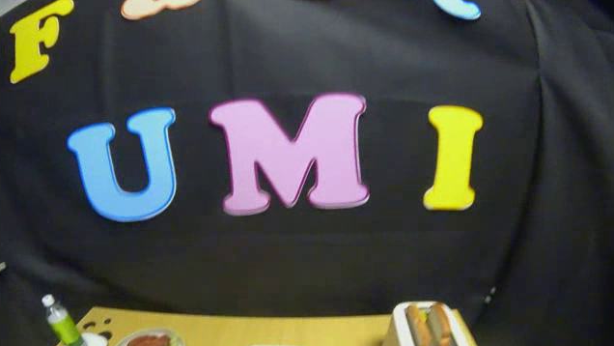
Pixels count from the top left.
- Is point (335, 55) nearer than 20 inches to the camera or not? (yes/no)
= No.
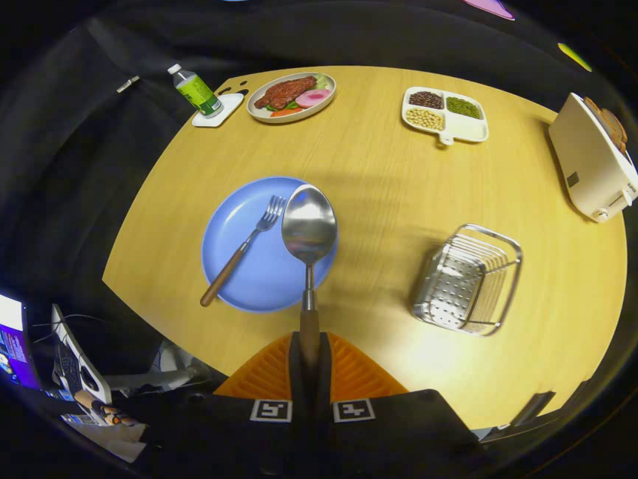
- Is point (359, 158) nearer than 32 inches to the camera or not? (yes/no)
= Yes.
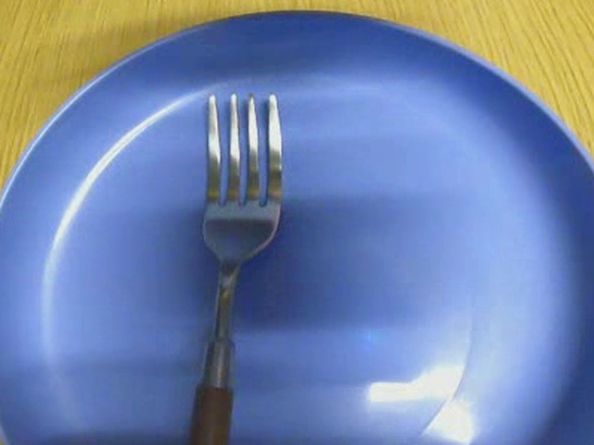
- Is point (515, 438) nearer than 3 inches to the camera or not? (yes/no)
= No.
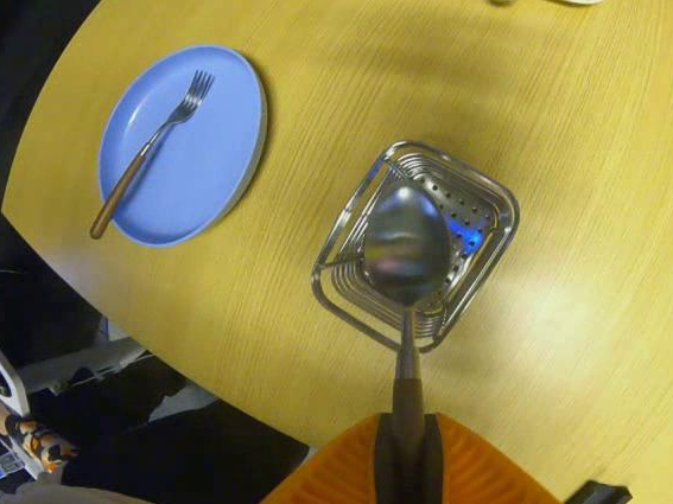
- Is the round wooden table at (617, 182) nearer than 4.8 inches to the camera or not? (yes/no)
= No.
